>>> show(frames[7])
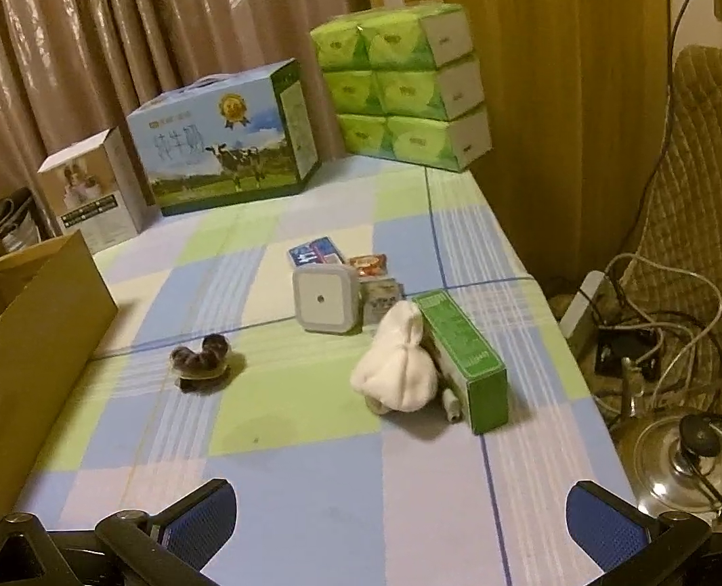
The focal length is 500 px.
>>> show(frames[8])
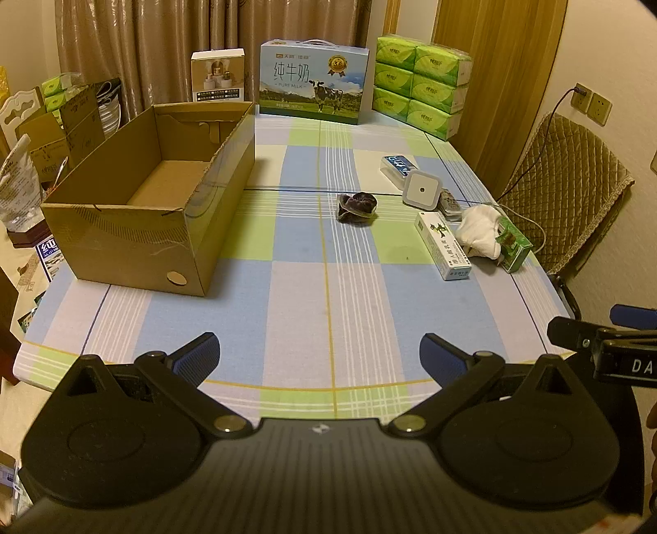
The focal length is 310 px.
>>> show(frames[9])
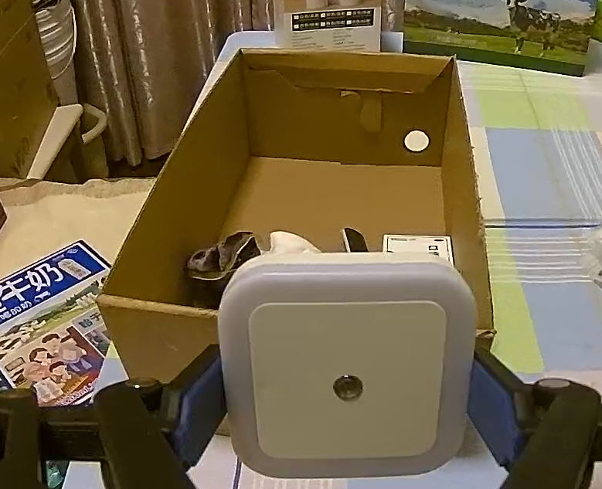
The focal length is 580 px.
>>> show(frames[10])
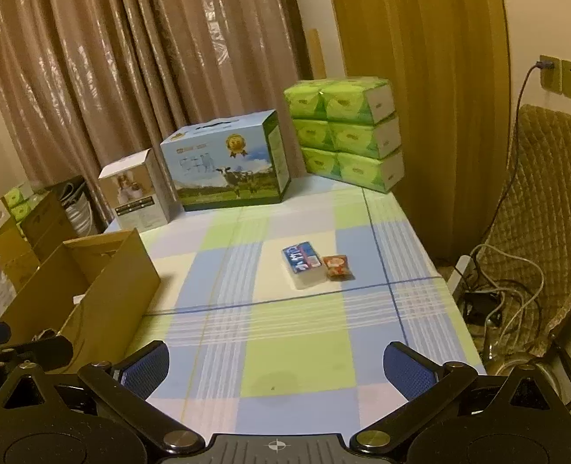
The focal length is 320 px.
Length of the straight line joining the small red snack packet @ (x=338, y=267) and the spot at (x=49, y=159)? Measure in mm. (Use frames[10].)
2004
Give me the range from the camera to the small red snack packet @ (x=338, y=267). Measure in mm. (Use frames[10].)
537
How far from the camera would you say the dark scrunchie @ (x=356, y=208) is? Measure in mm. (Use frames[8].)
454
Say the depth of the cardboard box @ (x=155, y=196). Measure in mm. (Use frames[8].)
481
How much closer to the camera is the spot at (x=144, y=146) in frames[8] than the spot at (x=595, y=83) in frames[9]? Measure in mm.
250
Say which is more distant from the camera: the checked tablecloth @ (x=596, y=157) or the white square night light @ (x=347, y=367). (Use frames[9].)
checked tablecloth
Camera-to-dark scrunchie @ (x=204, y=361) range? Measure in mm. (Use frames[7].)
458
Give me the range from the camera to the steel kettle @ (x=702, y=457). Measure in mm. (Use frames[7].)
403
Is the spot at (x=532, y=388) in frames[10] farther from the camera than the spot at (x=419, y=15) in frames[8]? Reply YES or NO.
NO.
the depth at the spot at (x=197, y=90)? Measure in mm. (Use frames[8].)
635
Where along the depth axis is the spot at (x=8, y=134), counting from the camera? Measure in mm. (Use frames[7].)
1504
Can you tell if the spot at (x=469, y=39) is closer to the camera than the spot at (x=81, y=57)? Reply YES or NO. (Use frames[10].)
YES.
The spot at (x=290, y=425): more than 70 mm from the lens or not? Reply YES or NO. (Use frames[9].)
YES.
